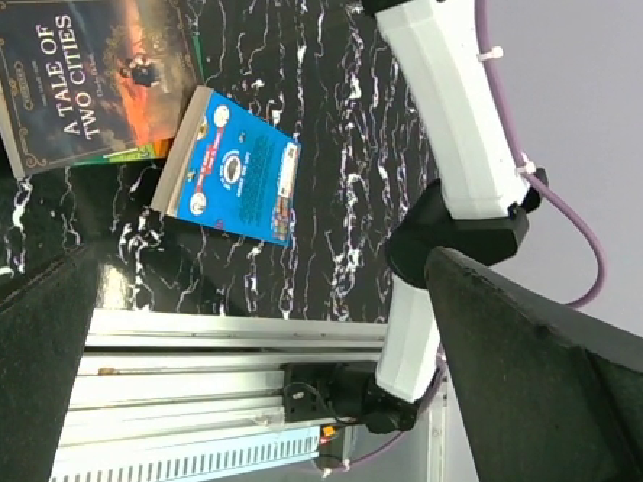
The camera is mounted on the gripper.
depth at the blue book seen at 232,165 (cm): 60.3
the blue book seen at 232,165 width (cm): 13.0
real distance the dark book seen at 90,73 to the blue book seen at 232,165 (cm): 17.6
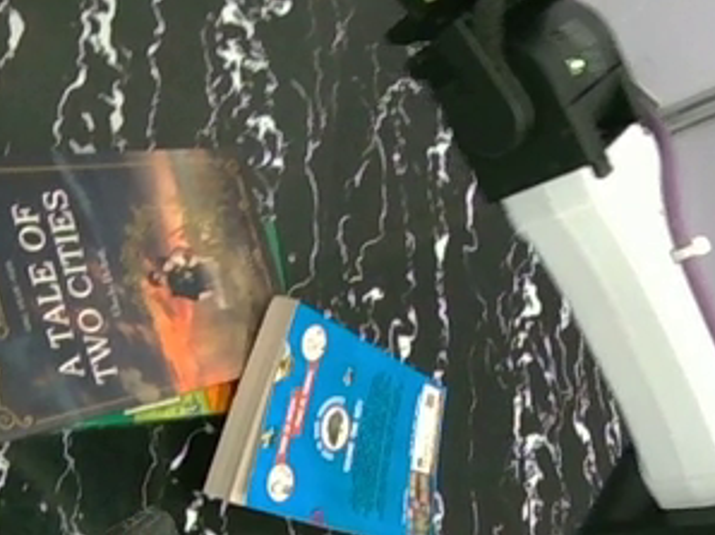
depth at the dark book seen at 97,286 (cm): 52.2
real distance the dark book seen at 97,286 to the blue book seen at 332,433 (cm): 17.7
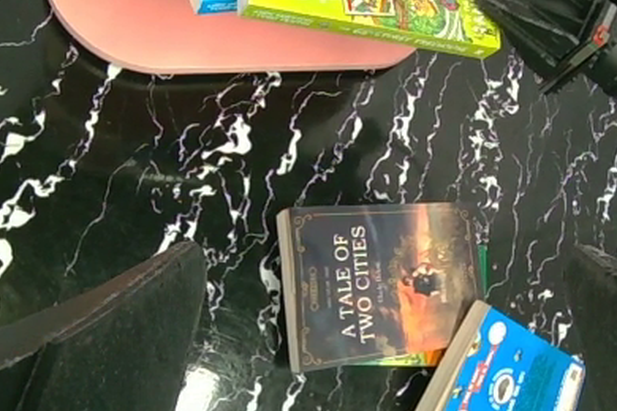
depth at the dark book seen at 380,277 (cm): 59.1
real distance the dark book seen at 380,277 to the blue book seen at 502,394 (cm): 17.8
